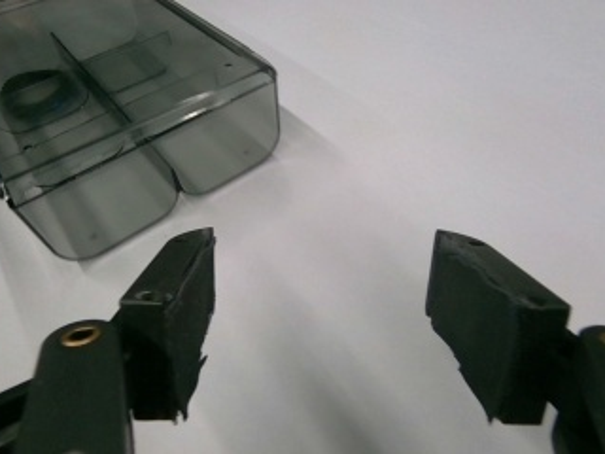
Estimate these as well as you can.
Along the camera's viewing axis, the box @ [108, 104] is 24.3 cm out.
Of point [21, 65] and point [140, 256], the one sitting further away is point [21, 65].
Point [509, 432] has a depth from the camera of 13.6 cm.
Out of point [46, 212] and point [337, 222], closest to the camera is point [46, 212].
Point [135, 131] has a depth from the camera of 16.1 cm.
